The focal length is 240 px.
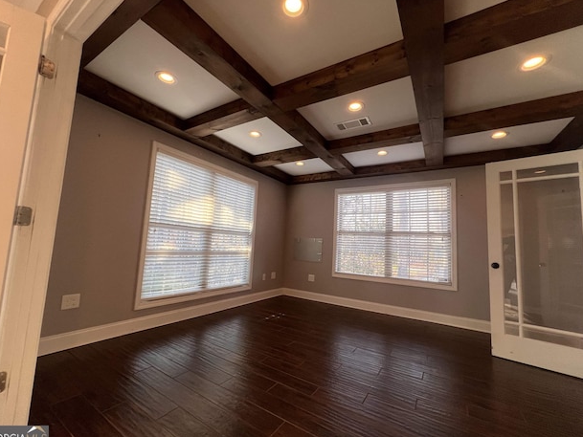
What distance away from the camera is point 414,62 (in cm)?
162

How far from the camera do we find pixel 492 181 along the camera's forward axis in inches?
109

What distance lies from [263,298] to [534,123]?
4.50 metres

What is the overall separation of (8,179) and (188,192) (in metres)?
2.28

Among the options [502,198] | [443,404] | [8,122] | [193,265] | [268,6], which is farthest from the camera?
[193,265]

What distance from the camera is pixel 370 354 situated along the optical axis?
2.45 meters

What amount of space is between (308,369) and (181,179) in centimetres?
270

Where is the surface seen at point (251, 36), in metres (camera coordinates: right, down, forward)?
(-0.29, -1.26, 1.64)

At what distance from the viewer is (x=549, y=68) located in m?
1.85

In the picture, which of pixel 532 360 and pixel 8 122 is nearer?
pixel 8 122

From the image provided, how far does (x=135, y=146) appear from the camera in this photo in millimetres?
2667

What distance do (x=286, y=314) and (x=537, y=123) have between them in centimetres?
383

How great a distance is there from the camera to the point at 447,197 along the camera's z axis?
3.78 meters

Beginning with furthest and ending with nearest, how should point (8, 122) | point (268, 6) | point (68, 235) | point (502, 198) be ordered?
point (502, 198) → point (68, 235) → point (268, 6) → point (8, 122)

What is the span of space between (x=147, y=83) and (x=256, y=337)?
284cm

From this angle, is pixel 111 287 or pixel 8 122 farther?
pixel 111 287

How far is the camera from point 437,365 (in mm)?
2297

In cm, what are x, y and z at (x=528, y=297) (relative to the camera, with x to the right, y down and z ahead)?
(246, 83, 253)

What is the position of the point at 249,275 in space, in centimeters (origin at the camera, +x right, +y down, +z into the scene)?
(-78, 105, 429)

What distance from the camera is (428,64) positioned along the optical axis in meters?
1.63

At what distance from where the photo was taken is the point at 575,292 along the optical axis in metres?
2.32

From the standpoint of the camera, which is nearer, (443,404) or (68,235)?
(443,404)

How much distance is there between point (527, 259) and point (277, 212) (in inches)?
148
